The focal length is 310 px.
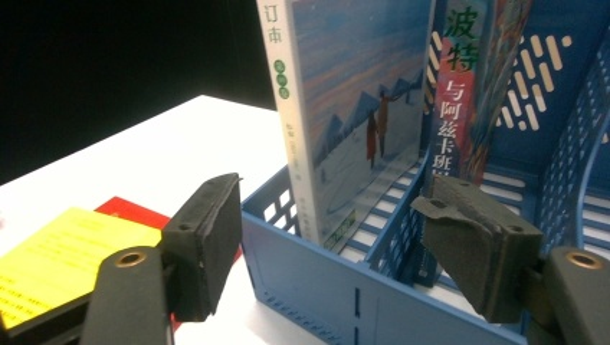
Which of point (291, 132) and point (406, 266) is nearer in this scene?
point (291, 132)

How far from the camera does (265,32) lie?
0.513ft

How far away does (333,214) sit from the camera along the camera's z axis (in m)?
0.23

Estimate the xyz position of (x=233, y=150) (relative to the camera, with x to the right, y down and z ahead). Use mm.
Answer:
(-96, -31, 424)

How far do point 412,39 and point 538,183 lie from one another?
0.19 metres

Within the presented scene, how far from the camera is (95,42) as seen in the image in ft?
3.50

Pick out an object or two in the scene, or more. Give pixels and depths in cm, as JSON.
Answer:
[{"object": "rack", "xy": [324, 286], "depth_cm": 16.8}, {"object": "colourful book", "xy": [468, 92], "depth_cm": 14.4}, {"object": "white-spined book", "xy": [346, 108], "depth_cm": 21.4}]

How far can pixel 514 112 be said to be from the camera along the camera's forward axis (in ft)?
0.98

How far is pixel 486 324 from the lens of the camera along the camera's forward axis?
118 mm

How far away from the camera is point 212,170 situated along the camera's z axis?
38.8cm

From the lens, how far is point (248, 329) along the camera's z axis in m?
0.22

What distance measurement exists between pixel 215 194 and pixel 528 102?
318 millimetres

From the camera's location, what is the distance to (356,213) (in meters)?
0.27

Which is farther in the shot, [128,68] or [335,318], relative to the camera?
[128,68]

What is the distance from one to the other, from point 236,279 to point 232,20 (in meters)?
1.31

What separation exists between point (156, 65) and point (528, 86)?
4.334 ft

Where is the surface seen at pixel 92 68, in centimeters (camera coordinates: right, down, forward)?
(-73.6, -36.4, 107.8)

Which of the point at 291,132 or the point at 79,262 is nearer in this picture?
the point at 291,132
